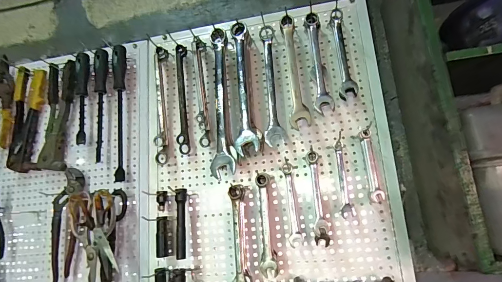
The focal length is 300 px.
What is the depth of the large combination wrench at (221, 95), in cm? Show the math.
Edges: (220, 28), (220, 178)
True size across the line of sight ≈ 29.2 cm
Size in the image = 178 − 28 = 150 px
Distance from the camera = focal length × true size ÷ size in the image = 300 × 29.2 ÷ 150 = 58.4 cm
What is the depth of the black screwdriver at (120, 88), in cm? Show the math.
Edges: (119, 45), (119, 182)
True size across the line of sight ≈ 30.3 cm
Size in the image = 182 − 45 = 137 px
Distance from the camera = focal length × true size ÷ size in the image = 300 × 30.3 ÷ 137 = 66.4 cm
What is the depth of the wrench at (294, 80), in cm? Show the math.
Edges: (286, 13), (298, 129)
True size across the line of sight ≈ 22.0 cm
Size in the image = √((298 − 286)² + (129 − 13)²) = 117 px
Distance from the camera = focal length × true size ÷ size in the image = 300 × 22.0 ÷ 117 = 56.4 cm
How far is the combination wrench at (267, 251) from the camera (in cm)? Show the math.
Edges: (263, 172), (269, 281)
True size across the line of sight ≈ 18.9 cm
Size in the image = √((269 − 263)² + (281 − 172)²) = 109 px
Distance from the camera = focal length × true size ÷ size in the image = 300 × 18.9 ÷ 109 = 52.0 cm
